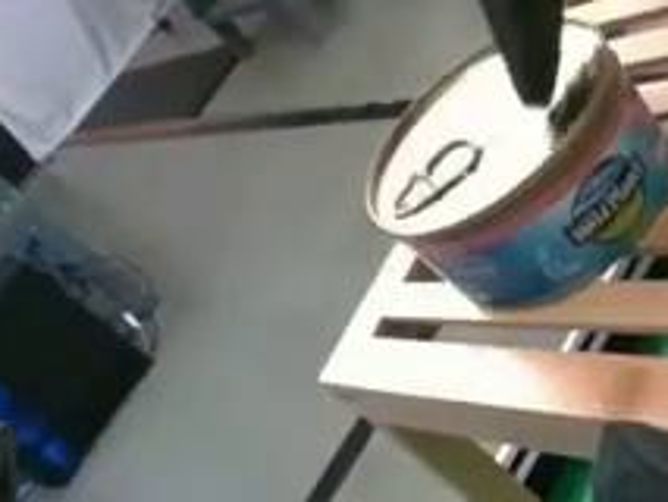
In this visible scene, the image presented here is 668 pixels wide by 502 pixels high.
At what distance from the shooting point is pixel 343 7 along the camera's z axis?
151.66 inches

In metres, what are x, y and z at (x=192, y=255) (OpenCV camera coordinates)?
(-0.466, 0.017, 3.290)

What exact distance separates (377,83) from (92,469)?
4.746 feet

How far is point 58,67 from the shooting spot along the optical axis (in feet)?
13.980

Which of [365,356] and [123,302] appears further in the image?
[123,302]

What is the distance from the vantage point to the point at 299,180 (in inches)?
122.53

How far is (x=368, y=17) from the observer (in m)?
3.609

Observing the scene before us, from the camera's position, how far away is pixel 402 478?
6.442ft

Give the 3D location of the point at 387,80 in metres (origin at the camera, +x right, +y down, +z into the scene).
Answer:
(0.153, -0.520, 3.175)

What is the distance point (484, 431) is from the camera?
1.031 ft

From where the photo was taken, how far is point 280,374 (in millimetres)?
2471

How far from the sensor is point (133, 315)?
10.234ft

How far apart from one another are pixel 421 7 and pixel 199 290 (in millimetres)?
1159

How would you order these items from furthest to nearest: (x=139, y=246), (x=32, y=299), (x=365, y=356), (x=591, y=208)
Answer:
1. (x=139, y=246)
2. (x=32, y=299)
3. (x=365, y=356)
4. (x=591, y=208)

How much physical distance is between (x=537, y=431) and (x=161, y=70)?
4768mm

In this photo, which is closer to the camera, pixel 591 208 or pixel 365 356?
pixel 591 208

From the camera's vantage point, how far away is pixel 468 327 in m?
0.332

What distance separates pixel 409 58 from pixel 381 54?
17.4 cm

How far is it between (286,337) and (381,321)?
221.2 cm

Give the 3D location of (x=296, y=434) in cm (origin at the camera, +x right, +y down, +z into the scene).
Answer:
(-8.9, 41.3, 227.2)

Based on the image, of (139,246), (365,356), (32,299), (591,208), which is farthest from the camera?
(139,246)

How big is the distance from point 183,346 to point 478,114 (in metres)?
2.648

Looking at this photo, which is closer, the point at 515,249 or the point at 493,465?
the point at 515,249
